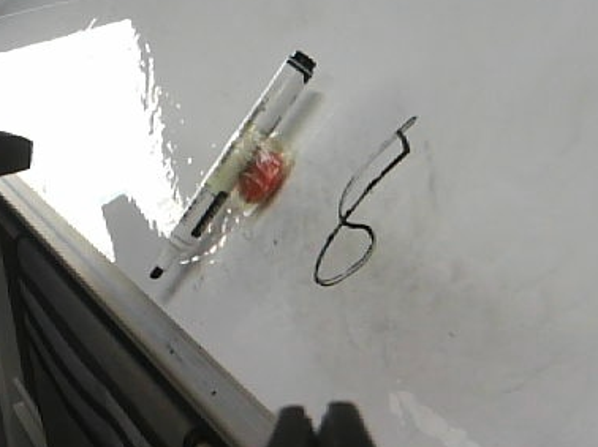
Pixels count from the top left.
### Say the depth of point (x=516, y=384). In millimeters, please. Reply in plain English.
260 mm, roughly.

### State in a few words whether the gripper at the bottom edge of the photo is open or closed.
Nearly or fully closed

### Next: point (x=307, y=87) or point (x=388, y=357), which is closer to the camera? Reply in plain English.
Point (x=388, y=357).

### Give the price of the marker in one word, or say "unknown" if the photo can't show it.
Unknown

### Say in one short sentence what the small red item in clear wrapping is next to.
The small red wrapped item is next to the marker.

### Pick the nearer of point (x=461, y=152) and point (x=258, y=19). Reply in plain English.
Looks like point (x=461, y=152).

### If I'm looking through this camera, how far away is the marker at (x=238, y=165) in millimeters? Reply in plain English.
406 mm or so.

